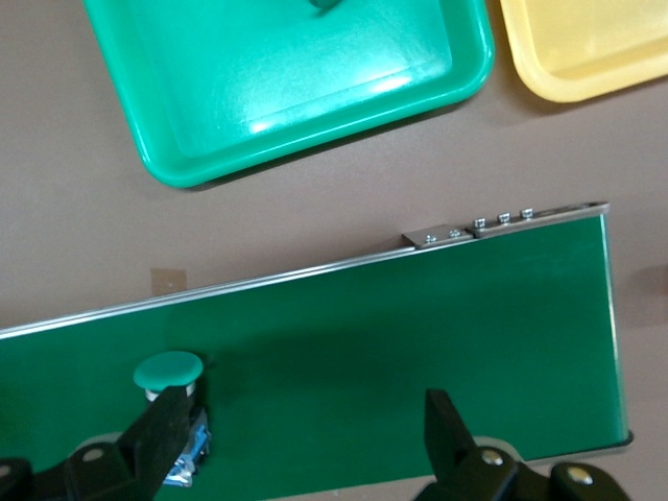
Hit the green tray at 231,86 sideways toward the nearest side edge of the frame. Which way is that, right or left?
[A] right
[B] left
[B] left
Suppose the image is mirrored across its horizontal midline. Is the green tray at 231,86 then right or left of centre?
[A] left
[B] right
[A] left
